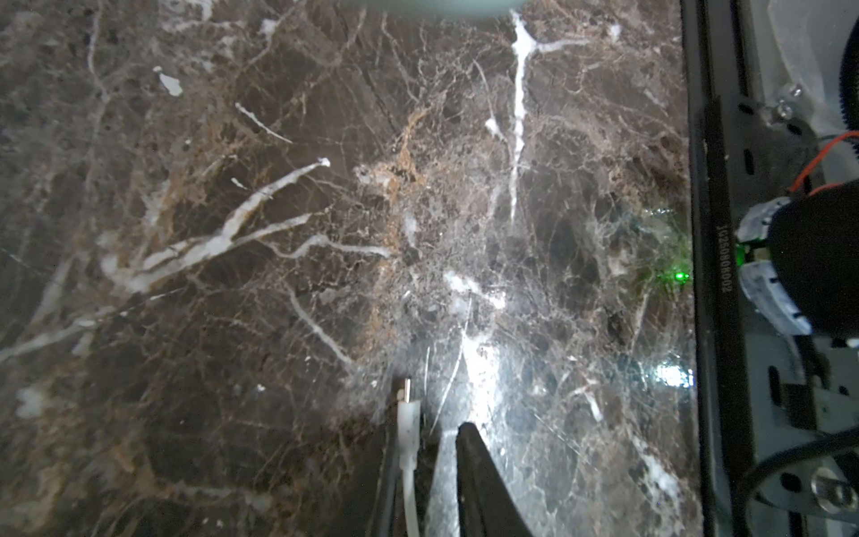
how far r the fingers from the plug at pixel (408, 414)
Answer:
1.3 centimetres
